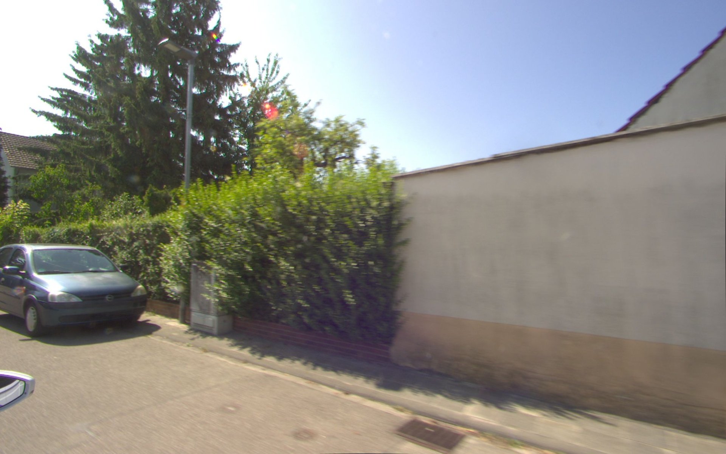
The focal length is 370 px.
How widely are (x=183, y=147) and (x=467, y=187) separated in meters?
20.7

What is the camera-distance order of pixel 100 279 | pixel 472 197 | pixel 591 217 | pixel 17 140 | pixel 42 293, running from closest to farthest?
pixel 591 217 → pixel 472 197 → pixel 42 293 → pixel 100 279 → pixel 17 140

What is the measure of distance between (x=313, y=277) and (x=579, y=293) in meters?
3.25

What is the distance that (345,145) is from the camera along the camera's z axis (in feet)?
21.0

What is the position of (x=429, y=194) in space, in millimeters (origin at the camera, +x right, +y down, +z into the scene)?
(788, -454, 4447)

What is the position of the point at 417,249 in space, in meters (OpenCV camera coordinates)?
(0.65, 0.19, 4.52)

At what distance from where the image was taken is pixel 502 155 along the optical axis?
154 inches

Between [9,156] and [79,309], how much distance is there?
3465cm

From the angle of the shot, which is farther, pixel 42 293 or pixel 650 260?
pixel 42 293

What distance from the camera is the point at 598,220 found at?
137 inches

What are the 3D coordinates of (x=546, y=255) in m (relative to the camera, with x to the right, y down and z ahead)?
(1.83, 0.21, 3.73)

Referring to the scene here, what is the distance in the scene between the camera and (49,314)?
224 inches

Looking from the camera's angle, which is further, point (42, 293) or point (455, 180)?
point (42, 293)

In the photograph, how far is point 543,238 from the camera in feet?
12.3

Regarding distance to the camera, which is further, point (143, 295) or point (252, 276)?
point (143, 295)

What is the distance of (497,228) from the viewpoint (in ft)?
13.1

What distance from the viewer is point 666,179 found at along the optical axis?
321cm

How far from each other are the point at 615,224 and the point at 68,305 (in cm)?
736

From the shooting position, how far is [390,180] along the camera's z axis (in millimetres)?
4730

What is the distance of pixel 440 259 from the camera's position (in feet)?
14.3

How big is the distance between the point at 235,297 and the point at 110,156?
65.8 ft

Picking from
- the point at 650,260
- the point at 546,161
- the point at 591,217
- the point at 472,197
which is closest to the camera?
the point at 650,260

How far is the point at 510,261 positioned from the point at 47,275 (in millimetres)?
7148
